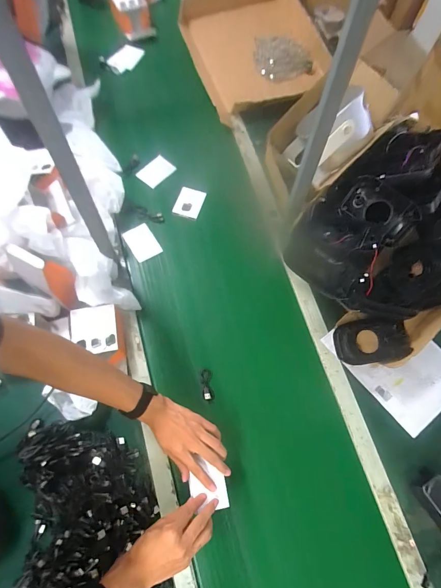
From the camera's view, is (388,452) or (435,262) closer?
(388,452)

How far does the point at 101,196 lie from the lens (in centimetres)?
79.6

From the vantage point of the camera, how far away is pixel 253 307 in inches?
32.19

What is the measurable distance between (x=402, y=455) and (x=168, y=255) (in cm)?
72.5

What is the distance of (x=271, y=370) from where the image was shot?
78.6 centimetres

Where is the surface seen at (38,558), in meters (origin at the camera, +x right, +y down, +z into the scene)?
(-0.343, 0.501, 0.506)

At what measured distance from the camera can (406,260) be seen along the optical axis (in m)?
0.710

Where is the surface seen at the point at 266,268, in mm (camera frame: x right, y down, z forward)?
(115, -48, 823)

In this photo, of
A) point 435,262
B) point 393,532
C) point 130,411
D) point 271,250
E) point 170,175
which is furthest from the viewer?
point 170,175

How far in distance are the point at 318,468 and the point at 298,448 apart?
0.213ft

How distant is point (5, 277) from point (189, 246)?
44.5 cm

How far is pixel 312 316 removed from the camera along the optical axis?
772 mm

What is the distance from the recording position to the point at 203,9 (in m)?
1.200

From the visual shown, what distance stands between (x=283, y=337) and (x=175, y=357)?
275 millimetres

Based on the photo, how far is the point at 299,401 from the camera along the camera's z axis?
2.451ft

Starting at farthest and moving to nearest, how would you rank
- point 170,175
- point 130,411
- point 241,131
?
point 241,131
point 170,175
point 130,411

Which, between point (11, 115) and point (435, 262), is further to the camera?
point (11, 115)

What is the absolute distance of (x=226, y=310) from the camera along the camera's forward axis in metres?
0.833

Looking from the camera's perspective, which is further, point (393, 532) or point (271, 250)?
point (271, 250)

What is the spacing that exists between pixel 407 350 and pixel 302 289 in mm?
266

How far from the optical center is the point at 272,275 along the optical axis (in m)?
0.815

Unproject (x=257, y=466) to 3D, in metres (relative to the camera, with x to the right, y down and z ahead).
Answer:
(0.093, 0.441, 0.723)

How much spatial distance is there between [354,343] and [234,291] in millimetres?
320
